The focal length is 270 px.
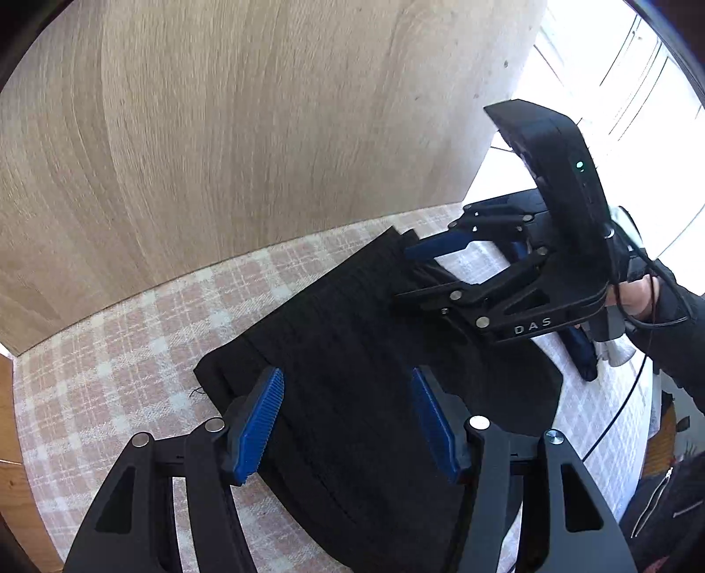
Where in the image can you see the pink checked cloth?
[110, 353]

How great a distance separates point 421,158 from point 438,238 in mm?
90

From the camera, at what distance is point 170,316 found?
0.17 m

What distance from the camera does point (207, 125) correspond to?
113 millimetres

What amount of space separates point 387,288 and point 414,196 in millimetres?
129

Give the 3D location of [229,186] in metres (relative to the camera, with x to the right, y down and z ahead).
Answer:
(-0.077, -0.073, 0.154)

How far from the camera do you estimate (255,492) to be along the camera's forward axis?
0.414 feet

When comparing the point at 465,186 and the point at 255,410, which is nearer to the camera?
the point at 255,410

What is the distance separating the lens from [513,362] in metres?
0.21

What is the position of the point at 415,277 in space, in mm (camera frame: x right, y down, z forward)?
(56, -18, 229)

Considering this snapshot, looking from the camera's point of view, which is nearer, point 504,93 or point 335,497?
point 335,497

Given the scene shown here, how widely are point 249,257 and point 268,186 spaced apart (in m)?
0.06

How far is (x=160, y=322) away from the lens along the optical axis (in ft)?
0.53

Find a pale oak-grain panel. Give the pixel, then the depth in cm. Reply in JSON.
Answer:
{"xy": [247, 132], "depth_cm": 13.2}

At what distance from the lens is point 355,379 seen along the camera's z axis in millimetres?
171

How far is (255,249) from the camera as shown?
0.21 metres

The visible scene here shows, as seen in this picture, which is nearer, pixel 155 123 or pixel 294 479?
pixel 155 123

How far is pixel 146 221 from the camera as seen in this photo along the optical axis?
0.13 meters

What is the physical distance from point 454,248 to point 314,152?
5.33 inches
